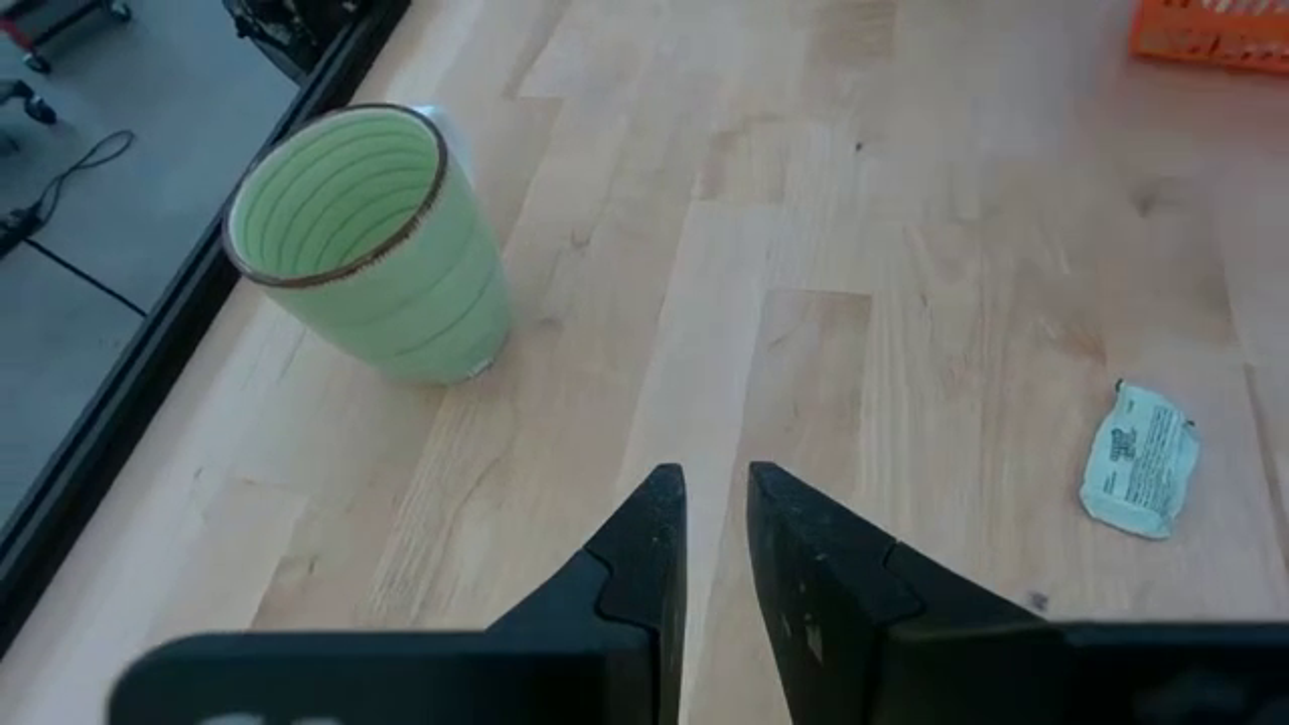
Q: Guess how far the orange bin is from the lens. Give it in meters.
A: ~0.312 m
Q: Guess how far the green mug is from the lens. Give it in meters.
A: ~0.243 m
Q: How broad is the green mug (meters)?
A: ~0.080 m
